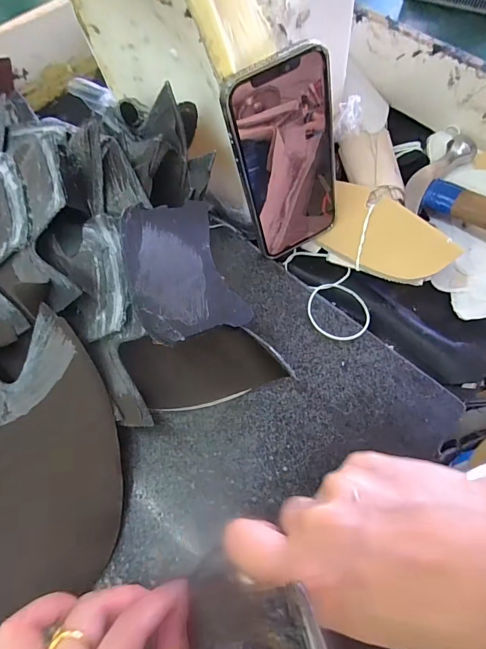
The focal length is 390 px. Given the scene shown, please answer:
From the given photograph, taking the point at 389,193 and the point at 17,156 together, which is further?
the point at 389,193

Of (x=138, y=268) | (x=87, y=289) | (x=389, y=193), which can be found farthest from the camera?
(x=389, y=193)

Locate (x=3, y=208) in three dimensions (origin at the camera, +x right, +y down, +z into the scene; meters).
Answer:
(-0.174, -0.084, 0.280)

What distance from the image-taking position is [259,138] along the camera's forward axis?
0.258 meters

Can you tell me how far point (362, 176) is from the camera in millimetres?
357

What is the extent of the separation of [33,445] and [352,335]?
240 millimetres

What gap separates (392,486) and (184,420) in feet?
0.512

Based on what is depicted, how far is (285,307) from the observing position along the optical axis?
1.047 ft

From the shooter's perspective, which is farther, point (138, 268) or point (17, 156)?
point (17, 156)

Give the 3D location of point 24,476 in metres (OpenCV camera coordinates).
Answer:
(-0.138, 0.096, 0.244)

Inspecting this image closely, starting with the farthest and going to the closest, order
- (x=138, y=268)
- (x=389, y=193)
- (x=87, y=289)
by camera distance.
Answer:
1. (x=389, y=193)
2. (x=87, y=289)
3. (x=138, y=268)

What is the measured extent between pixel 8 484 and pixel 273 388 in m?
0.183

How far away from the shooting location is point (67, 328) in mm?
257

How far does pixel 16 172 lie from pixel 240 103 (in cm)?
17.2

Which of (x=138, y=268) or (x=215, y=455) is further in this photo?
(x=215, y=455)

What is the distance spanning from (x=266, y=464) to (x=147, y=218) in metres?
0.179

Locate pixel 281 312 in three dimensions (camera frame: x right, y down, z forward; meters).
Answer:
(0.032, -0.010, 0.317)

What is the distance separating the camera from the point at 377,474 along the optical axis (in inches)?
6.76

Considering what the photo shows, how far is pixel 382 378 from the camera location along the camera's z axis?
29.1 cm

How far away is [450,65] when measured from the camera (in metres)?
0.362

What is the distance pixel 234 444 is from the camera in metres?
0.271

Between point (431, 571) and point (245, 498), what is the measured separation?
138 mm

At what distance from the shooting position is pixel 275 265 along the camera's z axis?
0.338 m
